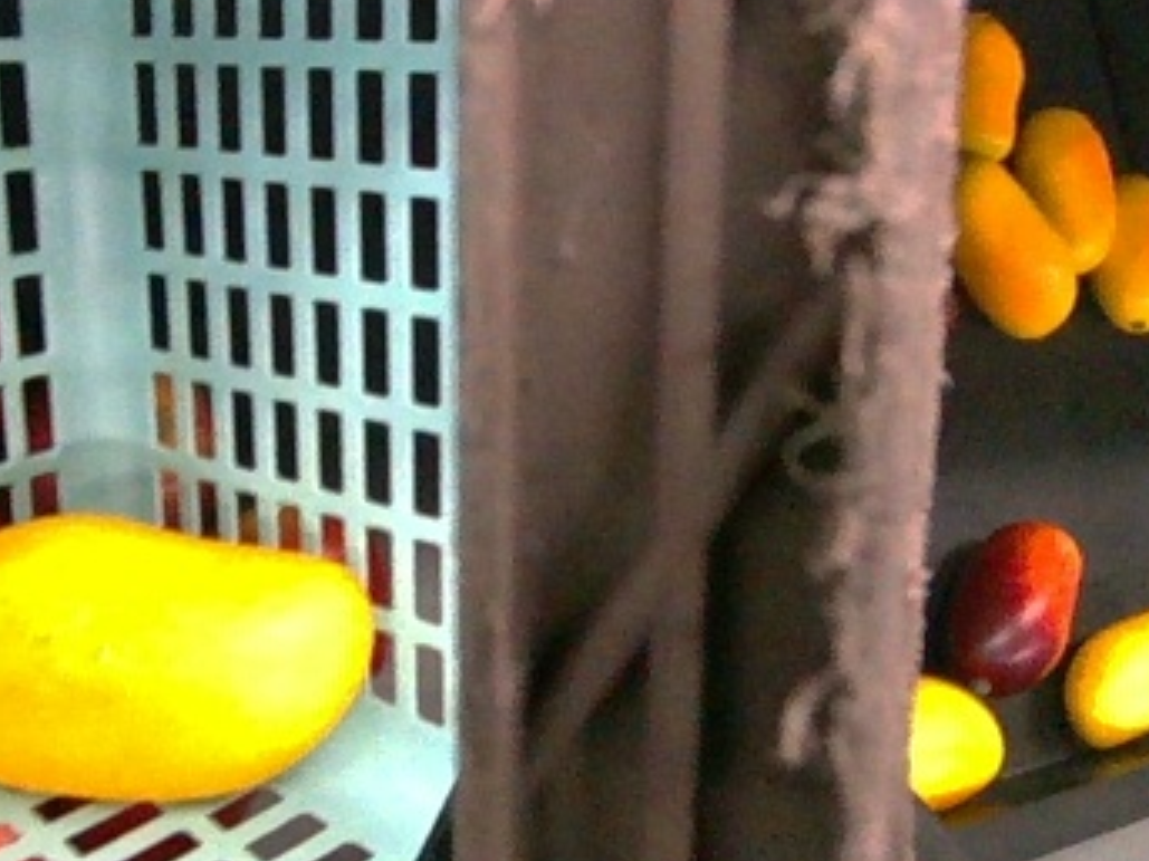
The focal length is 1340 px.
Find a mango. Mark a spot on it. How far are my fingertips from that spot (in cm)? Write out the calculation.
Where the fingertips would meet: pixel (633, 583), depth ≈ 10.2 cm
Mango: pixel (125, 661), depth ≈ 29.1 cm
Forward = object depth − fingertip depth = 29.1 − 10.2 = 18.9 cm
Right of the fingertips ≈ -9.1 cm
Down from the fingertips ≈ 5.1 cm
Straight-line distance = √(forward² + right² + down²) = √(18.9² + (-9.1)² + 5.1²) = 21.6 cm
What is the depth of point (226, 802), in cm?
30.3
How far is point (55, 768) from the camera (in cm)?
29.3
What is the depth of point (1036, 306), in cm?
78.2
